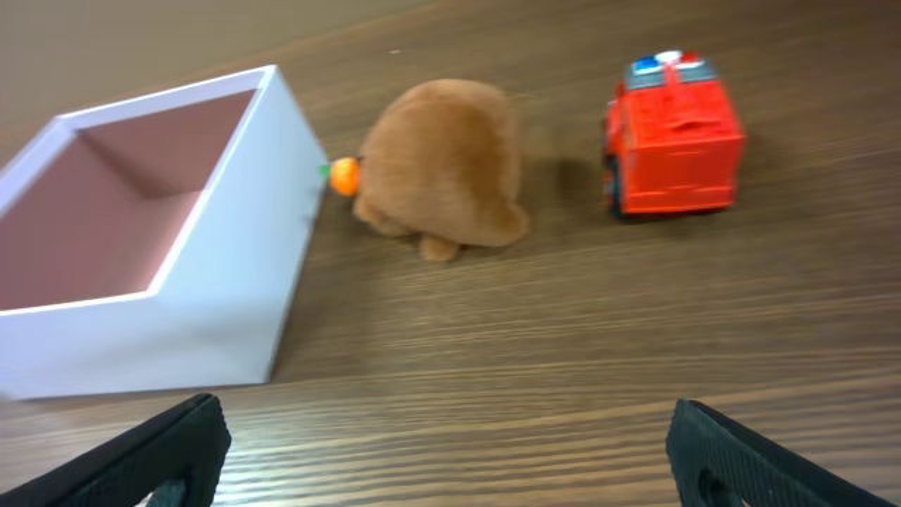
After a horizontal mirror of the image, is the red fire truck found to the right or left of the brown plush?
[A] right [B] left
=> B
For someone behind the camera facing the same way, is the red fire truck on their right-hand side?
[A] no [B] yes
=> B
